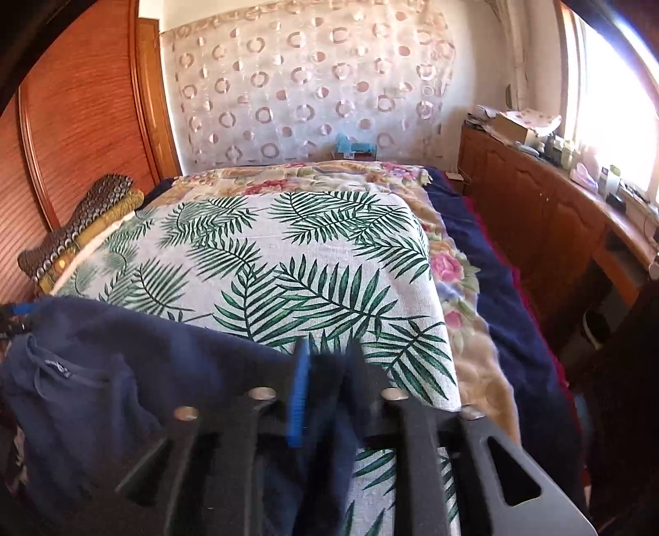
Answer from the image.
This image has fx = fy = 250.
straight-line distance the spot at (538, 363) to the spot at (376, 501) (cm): 56
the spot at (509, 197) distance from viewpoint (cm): 116
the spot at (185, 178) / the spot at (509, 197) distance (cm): 188
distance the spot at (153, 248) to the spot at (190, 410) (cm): 33
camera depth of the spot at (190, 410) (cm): 7
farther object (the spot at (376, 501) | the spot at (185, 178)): spot at (185, 178)
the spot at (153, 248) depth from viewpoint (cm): 31
